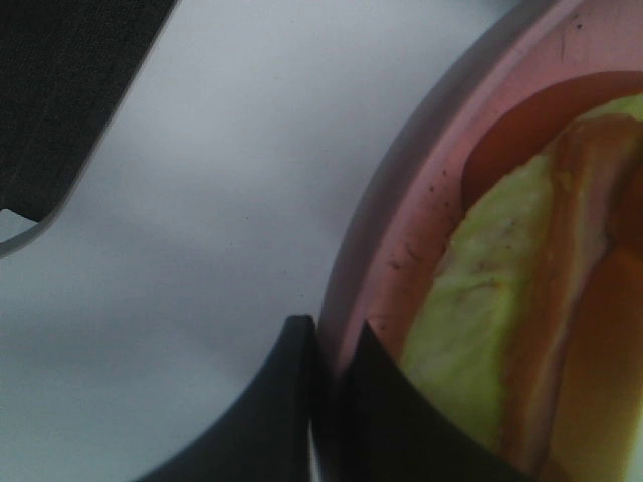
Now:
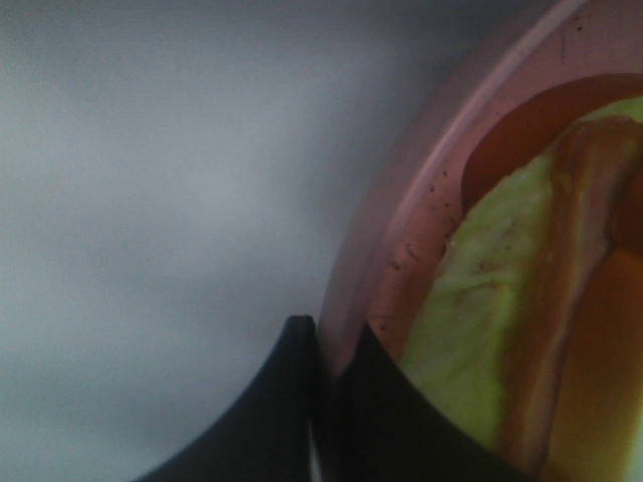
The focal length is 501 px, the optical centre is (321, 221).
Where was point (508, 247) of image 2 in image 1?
moved
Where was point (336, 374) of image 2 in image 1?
on the gripper
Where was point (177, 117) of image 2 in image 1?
hidden
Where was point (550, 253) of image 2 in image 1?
moved
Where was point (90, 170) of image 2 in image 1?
hidden
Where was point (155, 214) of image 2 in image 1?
hidden
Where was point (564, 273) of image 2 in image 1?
moved
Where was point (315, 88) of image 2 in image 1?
out of view
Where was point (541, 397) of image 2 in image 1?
moved
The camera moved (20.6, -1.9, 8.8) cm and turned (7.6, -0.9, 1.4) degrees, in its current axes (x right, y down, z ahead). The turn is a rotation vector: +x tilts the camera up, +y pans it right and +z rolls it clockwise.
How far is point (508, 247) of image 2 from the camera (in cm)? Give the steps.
Same point in image 1: it moved, so can't triangulate
Depth: about 10.8 cm
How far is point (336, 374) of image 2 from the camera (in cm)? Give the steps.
Same point in image 1: it moves with the camera, so can't triangulate
Depth: about 9.5 cm
